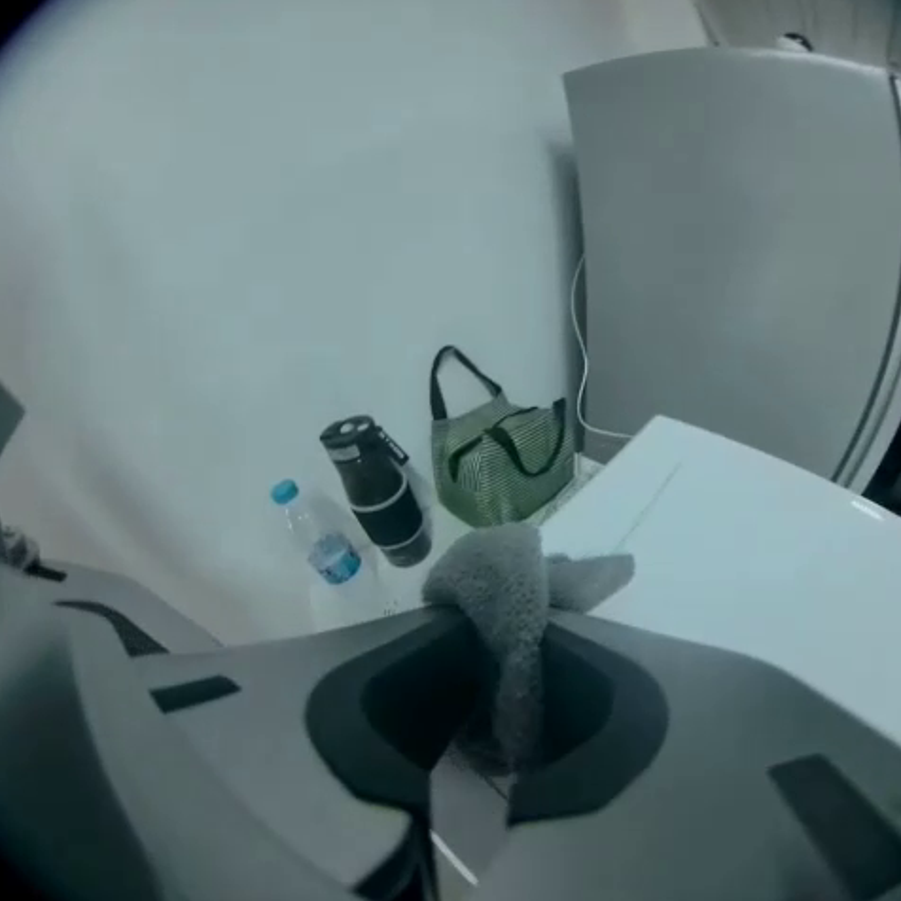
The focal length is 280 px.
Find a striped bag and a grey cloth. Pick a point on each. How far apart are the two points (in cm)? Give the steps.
Striped bag: pixel (502, 460), depth ~ 40.0 cm
Grey cloth: pixel (502, 612), depth ~ 8.5 cm
Gap in the image plane ~ 5.1 cm
Depth gap = 40.0 - 8.5 = 31.5 cm
Straight-line distance = sqrt(gap in the image plane**2 + depth gap**2) = sqrt(5.1**2 + 31.5**2) = 31.9 cm
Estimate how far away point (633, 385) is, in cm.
54.4
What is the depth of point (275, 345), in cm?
30.7
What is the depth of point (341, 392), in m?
0.384
